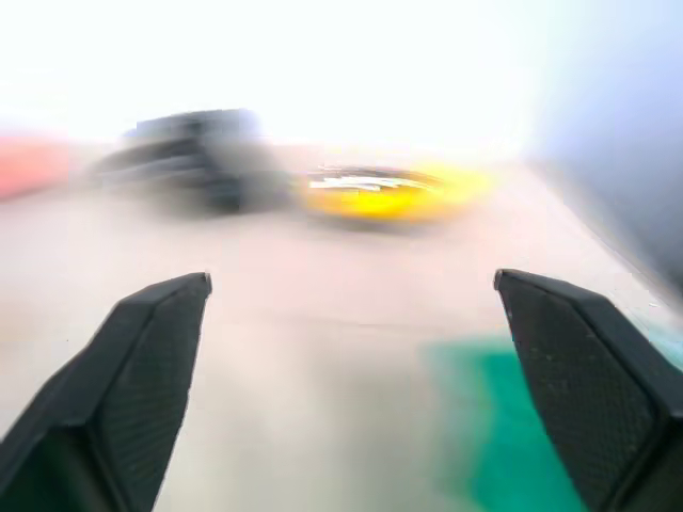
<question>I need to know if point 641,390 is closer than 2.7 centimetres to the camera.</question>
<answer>Nope.</answer>
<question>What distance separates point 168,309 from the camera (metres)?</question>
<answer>Approx. 0.08 metres.</answer>
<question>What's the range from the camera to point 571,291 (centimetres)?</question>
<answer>Approx. 8 centimetres.</answer>
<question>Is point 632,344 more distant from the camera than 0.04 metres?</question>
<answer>Yep.</answer>
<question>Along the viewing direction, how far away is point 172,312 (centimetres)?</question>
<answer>Approx. 8 centimetres.</answer>
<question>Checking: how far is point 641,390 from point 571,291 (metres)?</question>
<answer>Approx. 0.02 metres.</answer>
